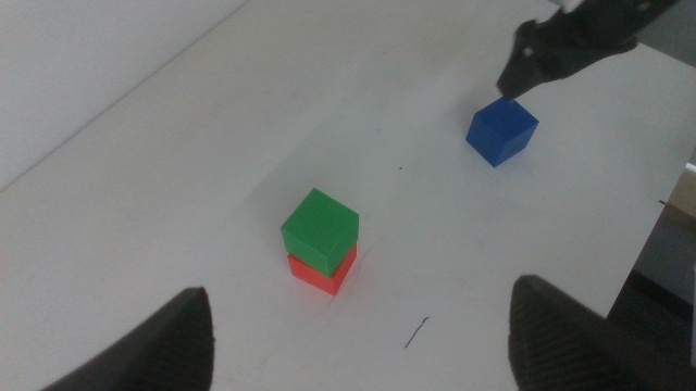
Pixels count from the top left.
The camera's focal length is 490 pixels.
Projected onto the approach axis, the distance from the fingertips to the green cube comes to 27.8 centimeters.
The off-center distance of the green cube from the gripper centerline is 2.7 centimeters left.
